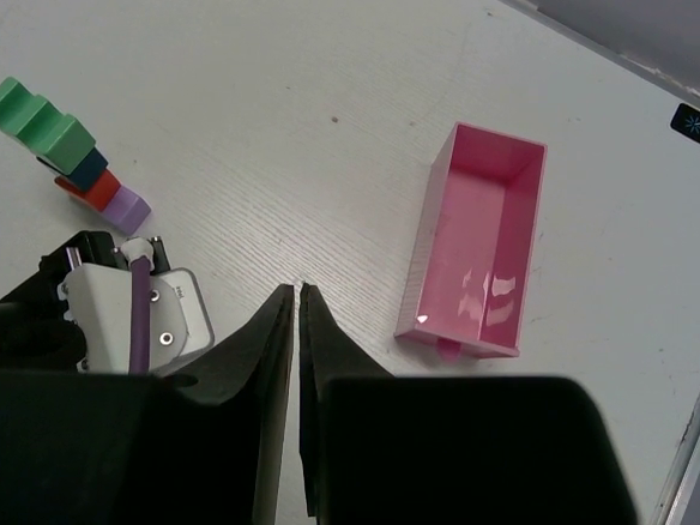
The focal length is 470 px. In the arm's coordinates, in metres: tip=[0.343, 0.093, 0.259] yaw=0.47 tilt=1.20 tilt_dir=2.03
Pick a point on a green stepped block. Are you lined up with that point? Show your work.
Green stepped block: pixel (36, 118)
Spot straight below the gripper: (299, 356)
Offset right in the picture ≈ -0.166 m
Offset up in the picture ≈ 0.131 m
Picture right, in the arm's axes = (cos(yaw), sin(yaw)) = (cos(0.47), sin(0.47)) = (0.892, 0.453)
Picture up, in the arm's axes = (-sin(yaw), cos(yaw)) = (-0.453, 0.892)
Move = offset right * picture right + offset up * picture up = -0.166 * (0.892, 0.453) + 0.131 * (-0.453, 0.892) = (-0.207, 0.042) m
Target = tip + move = (0.343, 0.093) + (-0.207, 0.042) = (0.136, 0.135) m
Length of the move = sqrt((-0.207)^2 + 0.042^2) = 0.211 m
Lined up (within 0.02 m)? 0.211 >= 0.02, so no
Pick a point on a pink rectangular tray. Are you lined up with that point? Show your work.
Pink rectangular tray: pixel (480, 243)
Spot straight below the gripper: (299, 356)
Offset right in the picture ≈ 0.157 m
Offset up in the picture ≈ 0.099 m
Picture right, in the arm's axes = (cos(yaw), sin(yaw)) = (cos(0.47), sin(0.47)) = (0.892, 0.453)
Picture up, in the arm's axes = (-sin(yaw), cos(yaw)) = (-0.453, 0.892)
Move = offset right * picture right + offset up * picture up = 0.157 * (0.892, 0.453) + 0.099 * (-0.453, 0.892) = (0.095, 0.159) m
Target = tip + move = (0.343, 0.093) + (0.095, 0.159) = (0.438, 0.252) m
Length of the move = sqrt(0.095^2 + 0.159^2) = 0.185 m
Lined up (within 0.02 m)? 0.185 >= 0.02, so no
